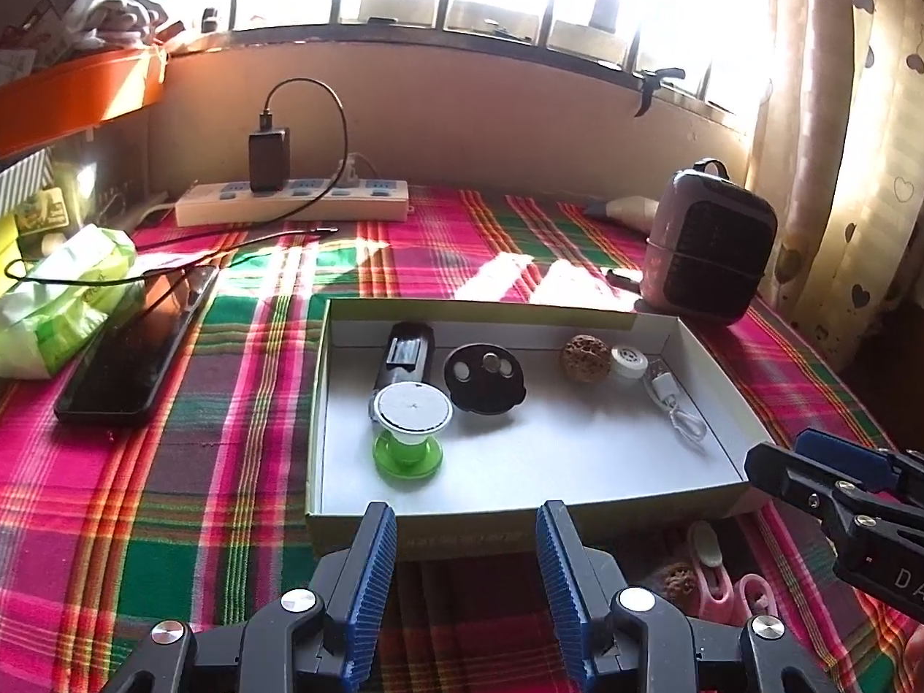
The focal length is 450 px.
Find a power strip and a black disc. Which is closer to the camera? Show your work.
Power strip: at (291, 202), depth ≈ 39.9 cm
Black disc: at (486, 378), depth ≈ 24.2 cm
Depths: 24.2 < 39.9
Answer: black disc
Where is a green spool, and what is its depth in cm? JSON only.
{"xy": [407, 429], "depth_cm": 18.4}
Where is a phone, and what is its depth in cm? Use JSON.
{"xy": [128, 356], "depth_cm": 22.2}
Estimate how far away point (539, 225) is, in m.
0.497
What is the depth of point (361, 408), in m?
0.233
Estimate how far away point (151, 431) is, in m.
0.198
